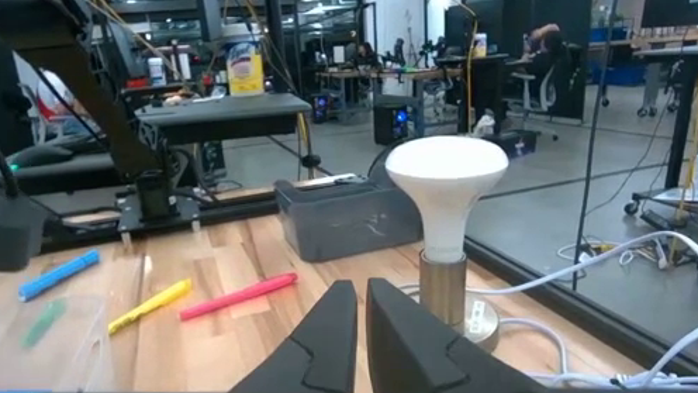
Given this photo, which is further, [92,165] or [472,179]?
[92,165]

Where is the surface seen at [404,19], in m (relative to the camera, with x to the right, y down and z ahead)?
(0.602, -1.950, 5.161)

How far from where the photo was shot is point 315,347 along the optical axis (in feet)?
0.225

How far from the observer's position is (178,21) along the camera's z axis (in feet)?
15.434

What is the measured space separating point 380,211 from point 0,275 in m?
0.526

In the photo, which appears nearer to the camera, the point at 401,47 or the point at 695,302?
the point at 695,302

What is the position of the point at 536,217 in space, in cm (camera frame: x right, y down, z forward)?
(124.0, 14.4, 309.7)

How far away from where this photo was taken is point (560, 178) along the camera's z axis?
389.4 centimetres

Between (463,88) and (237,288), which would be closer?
(237,288)

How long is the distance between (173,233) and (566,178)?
379.1 centimetres

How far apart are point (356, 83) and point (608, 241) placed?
375.5cm

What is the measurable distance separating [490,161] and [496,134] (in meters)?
4.735

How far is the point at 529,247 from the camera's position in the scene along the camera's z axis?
264.8 centimetres

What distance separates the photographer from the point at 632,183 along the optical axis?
11.840ft

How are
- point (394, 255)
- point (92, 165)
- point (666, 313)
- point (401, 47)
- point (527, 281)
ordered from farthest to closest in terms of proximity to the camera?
point (401, 47)
point (666, 313)
point (92, 165)
point (394, 255)
point (527, 281)

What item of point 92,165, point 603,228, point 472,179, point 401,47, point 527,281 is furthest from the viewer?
point 401,47

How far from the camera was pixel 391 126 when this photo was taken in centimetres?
521.3

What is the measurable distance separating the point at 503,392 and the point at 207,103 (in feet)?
4.151

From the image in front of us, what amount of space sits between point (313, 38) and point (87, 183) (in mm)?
4546

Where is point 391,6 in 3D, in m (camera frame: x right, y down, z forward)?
(0.462, -2.085, 5.143)

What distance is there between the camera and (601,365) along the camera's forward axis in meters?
0.368

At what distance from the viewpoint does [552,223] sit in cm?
297.3

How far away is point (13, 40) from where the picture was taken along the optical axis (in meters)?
0.435
